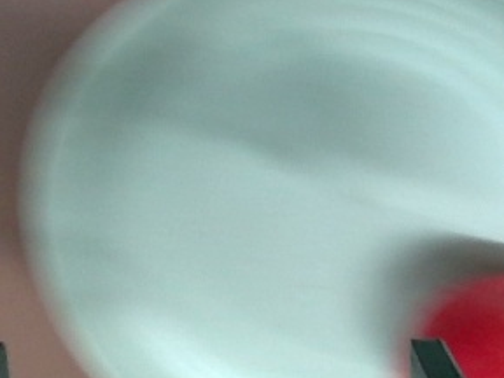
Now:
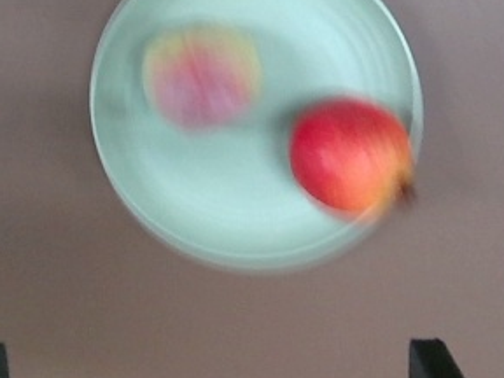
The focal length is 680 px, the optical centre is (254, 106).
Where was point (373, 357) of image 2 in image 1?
out of view
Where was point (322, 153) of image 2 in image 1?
out of view
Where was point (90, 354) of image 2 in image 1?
out of view
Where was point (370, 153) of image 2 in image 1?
out of view
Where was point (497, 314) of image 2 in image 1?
out of view
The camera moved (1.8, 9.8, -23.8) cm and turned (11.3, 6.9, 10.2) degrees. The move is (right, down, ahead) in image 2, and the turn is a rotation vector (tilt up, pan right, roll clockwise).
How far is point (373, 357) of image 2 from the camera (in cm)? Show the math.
In image 1: out of view, so can't triangulate
Depth by eye: about 51.8 cm
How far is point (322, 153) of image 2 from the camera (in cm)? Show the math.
In image 1: out of view, so can't triangulate
Depth by eye: about 42.9 cm
